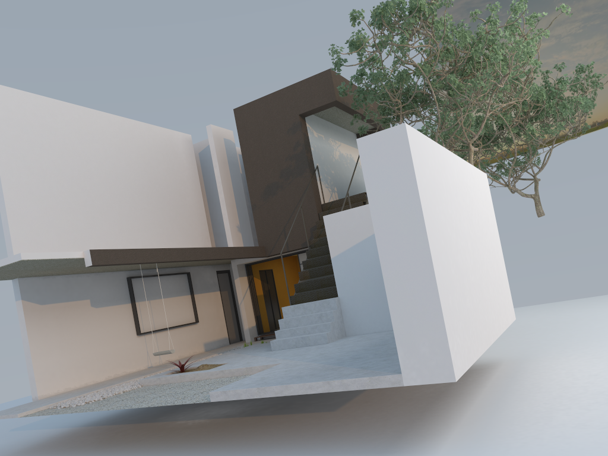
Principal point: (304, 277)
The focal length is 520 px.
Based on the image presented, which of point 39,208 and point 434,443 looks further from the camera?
point 39,208

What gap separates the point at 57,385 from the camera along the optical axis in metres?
9.60

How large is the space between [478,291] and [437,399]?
5.09ft

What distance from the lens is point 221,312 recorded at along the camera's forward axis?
1407cm

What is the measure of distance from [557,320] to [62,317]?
34.6 feet

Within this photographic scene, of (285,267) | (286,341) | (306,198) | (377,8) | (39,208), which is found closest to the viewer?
(377,8)

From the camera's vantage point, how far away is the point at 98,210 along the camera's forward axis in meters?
11.1

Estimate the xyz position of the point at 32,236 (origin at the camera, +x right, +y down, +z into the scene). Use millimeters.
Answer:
(-5018, -769, 9705)

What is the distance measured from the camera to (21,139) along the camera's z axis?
985 centimetres

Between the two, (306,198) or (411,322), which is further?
(306,198)

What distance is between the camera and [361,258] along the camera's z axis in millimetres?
9320

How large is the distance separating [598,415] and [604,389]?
0.96 m

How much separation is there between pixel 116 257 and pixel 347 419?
189 inches

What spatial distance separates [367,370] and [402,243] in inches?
56.5

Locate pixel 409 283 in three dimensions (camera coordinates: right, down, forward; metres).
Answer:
(0.97, 0.05, 4.79)

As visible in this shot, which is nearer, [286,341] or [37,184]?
[286,341]

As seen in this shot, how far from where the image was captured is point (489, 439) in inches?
193

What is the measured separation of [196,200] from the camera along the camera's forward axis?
13976 millimetres

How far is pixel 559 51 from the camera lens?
767 inches

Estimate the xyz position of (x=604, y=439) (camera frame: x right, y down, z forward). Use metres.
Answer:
(2.50, 1.35, 4.36)

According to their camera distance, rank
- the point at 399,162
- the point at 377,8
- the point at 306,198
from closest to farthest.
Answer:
the point at 399,162 < the point at 377,8 < the point at 306,198

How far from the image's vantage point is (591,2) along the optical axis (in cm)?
1854

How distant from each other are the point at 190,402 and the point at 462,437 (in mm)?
3117
